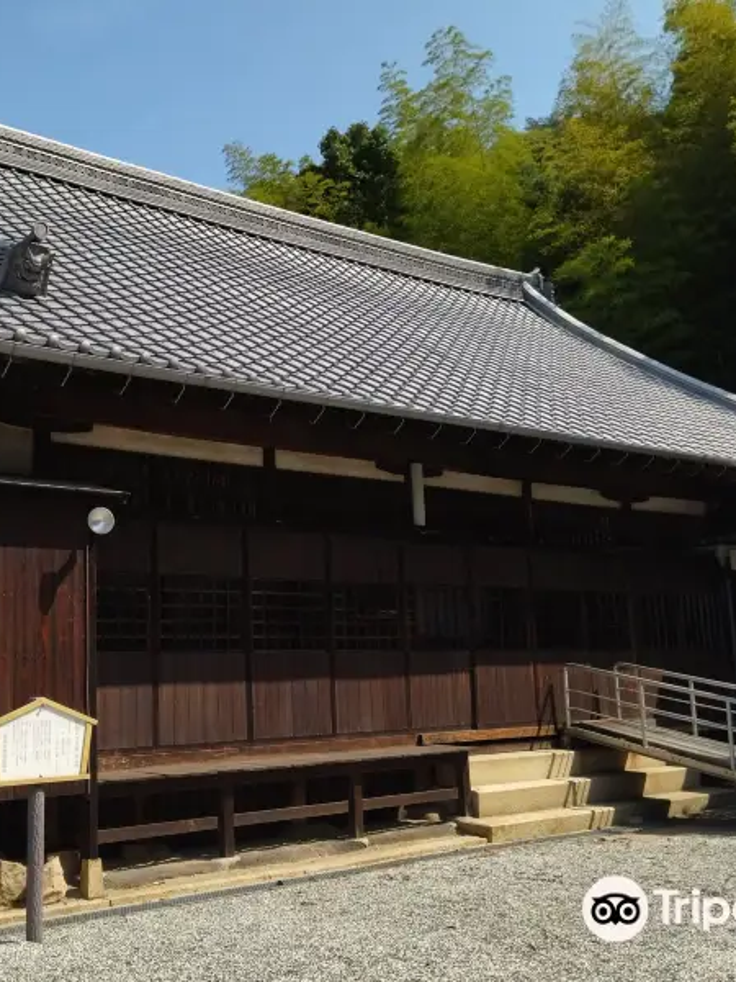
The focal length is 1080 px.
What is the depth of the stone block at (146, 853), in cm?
842.2
